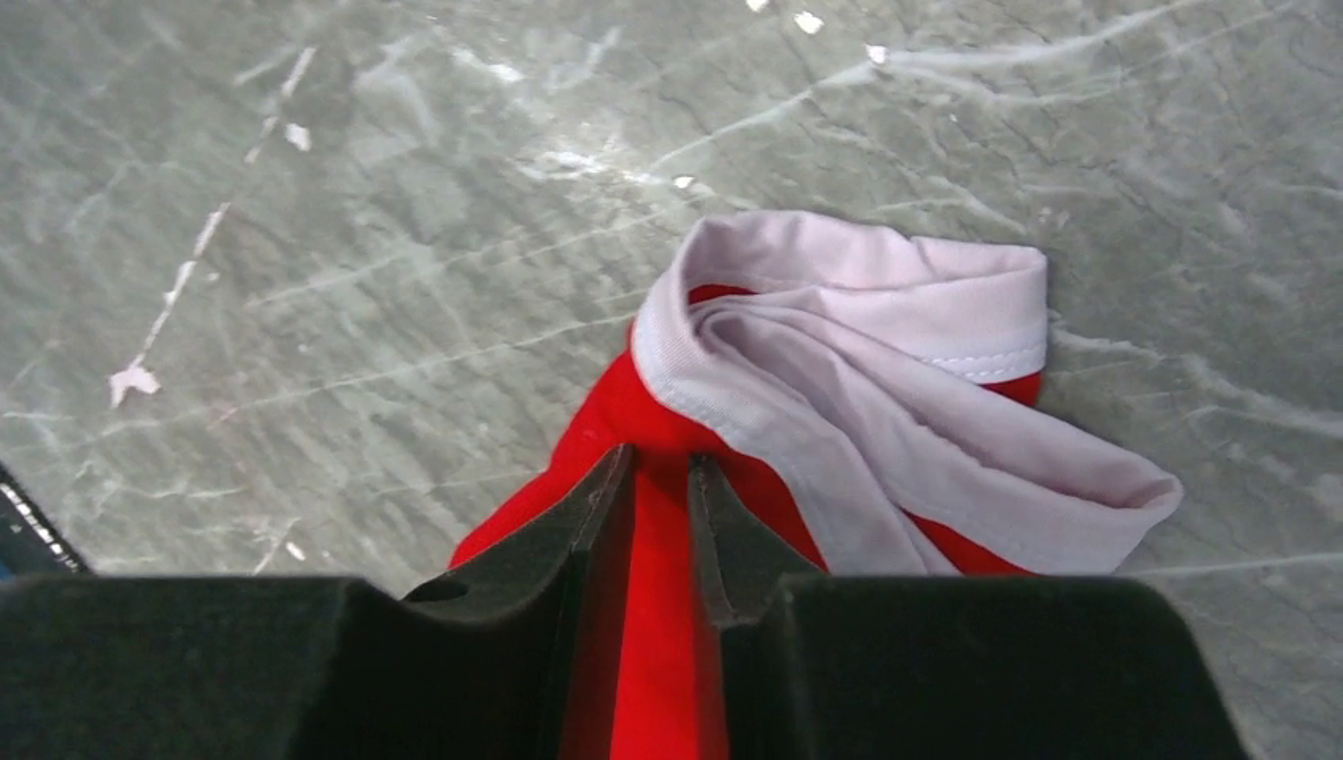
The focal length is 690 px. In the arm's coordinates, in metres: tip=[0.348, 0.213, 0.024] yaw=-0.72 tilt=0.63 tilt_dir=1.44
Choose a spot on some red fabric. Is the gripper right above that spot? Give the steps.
Red fabric: at (623, 418)
Spot straight below the gripper: (657, 463)
Gap right in the picture ≈ -0.009 m
Gap up in the picture ≈ 0.010 m
Picture right, in the arm's axes = (cos(yaw), sin(yaw)) = (cos(-0.72), sin(-0.72)) = (0.752, -0.659)
Picture up, in the arm's axes = (-sin(yaw), cos(yaw)) = (0.659, 0.752)
Move = gap right · picture right + gap up · picture up = -0.009 · (0.752, -0.659) + 0.010 · (0.659, 0.752) = (0.000, 0.013) m
Target = tip + move = (0.348, 0.213) + (0.000, 0.013) = (0.348, 0.226) m
Distance to move = √(0.000² + 0.013²) = 0.013 m
Lined up (within 0.02 m)? 0.013 < 0.02, so yes
